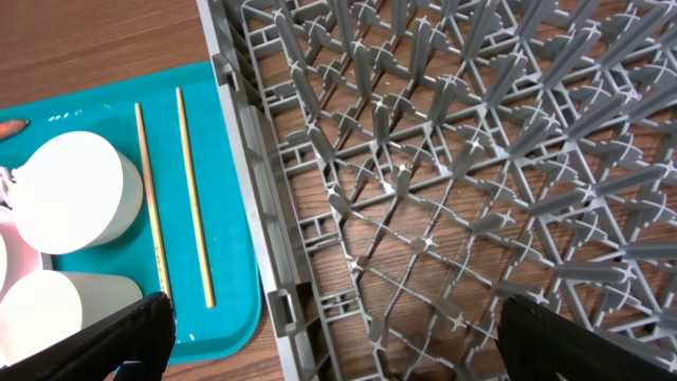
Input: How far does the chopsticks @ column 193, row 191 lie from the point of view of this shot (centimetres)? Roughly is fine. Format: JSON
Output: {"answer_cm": 35}
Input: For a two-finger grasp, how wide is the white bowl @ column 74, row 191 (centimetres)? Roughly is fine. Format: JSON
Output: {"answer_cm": 12}
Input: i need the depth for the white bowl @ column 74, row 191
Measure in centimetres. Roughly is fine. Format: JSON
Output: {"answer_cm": 33}
